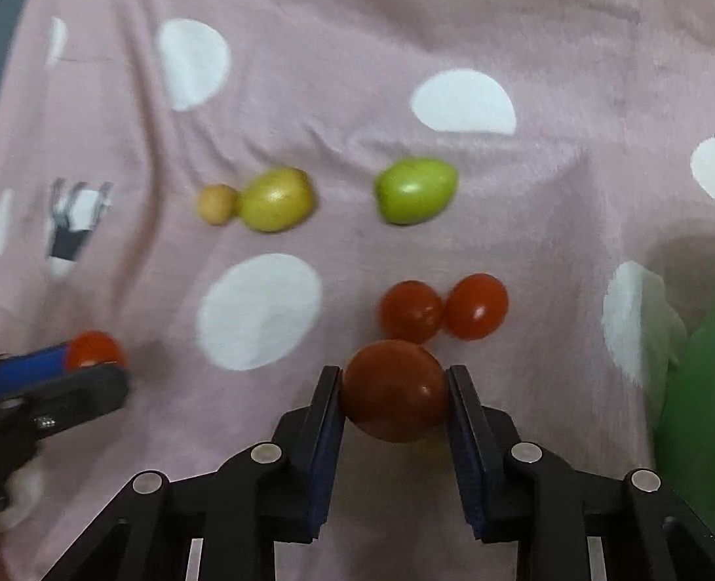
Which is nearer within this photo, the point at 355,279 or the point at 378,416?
the point at 378,416

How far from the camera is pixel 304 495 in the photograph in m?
0.074

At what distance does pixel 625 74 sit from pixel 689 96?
2.25 inches

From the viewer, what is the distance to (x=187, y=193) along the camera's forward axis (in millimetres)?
259

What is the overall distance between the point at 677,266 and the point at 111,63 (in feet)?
1.324

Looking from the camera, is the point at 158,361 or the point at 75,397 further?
the point at 158,361

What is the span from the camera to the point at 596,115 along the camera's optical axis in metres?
0.220

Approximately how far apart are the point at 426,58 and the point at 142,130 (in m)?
0.202

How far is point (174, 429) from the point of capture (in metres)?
0.169

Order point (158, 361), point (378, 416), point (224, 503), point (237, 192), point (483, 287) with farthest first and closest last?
1. point (237, 192)
2. point (158, 361)
3. point (483, 287)
4. point (378, 416)
5. point (224, 503)

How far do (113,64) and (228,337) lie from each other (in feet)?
0.776

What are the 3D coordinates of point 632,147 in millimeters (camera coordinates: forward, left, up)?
(215, -184, 96)

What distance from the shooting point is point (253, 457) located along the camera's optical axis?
0.080m

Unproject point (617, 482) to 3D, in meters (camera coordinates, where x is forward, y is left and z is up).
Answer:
(0.065, -0.053, -0.042)

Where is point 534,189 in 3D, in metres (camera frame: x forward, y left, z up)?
(0.192, -0.092, 0.053)

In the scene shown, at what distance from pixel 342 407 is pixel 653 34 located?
11.58 inches

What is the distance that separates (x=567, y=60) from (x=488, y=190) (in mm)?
119

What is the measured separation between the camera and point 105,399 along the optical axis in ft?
0.399

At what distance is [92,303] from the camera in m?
0.202

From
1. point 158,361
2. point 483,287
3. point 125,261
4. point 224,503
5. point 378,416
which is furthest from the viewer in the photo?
point 125,261

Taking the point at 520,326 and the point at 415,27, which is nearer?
the point at 520,326

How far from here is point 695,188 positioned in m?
0.192

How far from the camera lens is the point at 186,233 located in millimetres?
249
